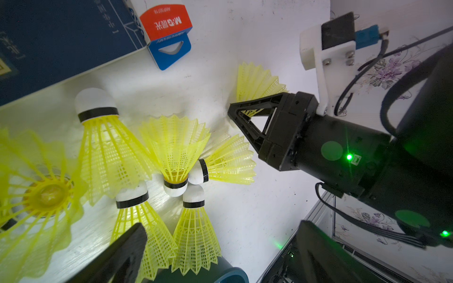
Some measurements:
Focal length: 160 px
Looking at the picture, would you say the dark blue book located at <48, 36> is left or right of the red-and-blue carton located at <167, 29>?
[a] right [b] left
b
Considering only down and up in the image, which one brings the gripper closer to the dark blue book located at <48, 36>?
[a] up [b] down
a
